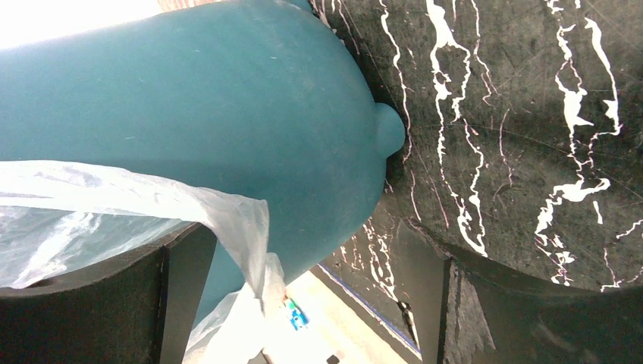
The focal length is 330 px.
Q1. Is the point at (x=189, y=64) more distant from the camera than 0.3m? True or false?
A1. false

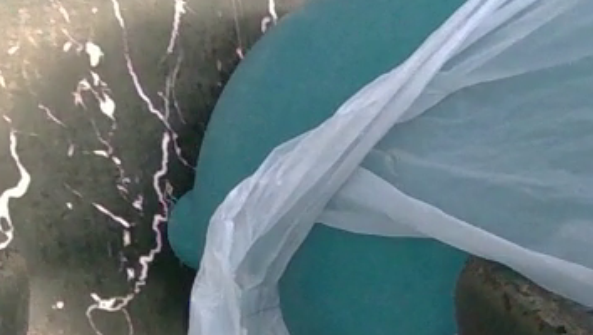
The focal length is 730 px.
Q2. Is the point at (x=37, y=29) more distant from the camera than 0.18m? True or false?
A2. true

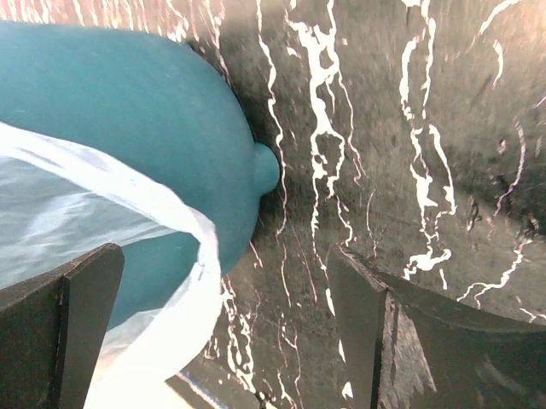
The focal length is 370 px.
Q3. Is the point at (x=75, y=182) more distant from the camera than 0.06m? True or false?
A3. true

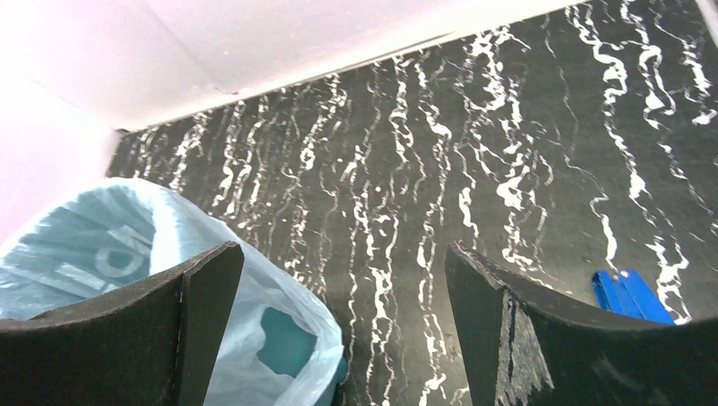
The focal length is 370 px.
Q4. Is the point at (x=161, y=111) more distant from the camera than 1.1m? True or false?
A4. false

